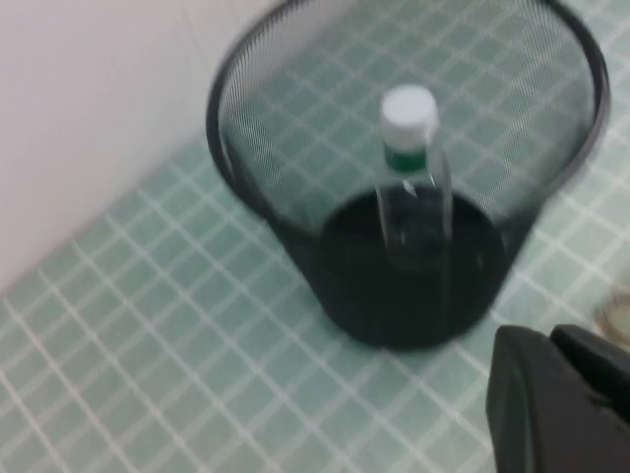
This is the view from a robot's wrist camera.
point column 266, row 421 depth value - 55 cm
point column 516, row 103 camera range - 64 cm
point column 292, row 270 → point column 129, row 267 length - 19 cm
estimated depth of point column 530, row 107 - 64 cm
